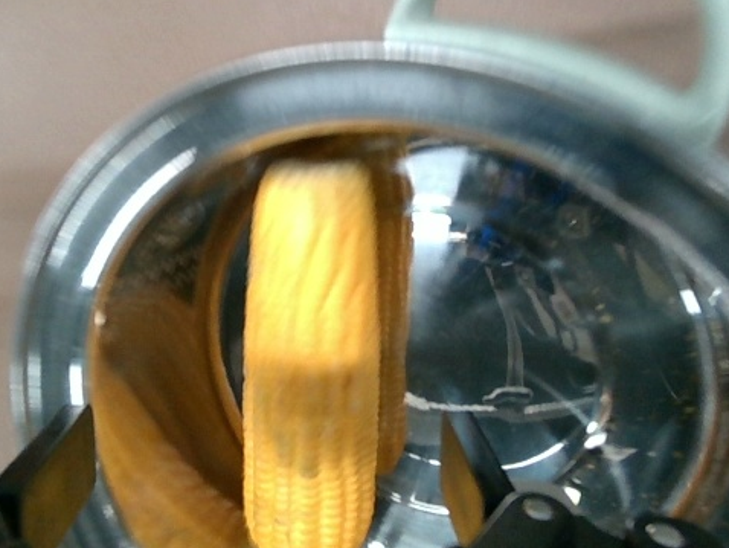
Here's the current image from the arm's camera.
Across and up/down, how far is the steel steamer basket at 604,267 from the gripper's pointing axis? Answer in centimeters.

right: 12.9 cm and up: 2.7 cm

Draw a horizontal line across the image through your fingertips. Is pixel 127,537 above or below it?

below

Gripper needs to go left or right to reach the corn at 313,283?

right

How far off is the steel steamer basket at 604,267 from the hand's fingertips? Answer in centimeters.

15.1 cm

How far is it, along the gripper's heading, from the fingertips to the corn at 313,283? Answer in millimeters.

22 mm

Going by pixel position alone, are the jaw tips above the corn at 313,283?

no

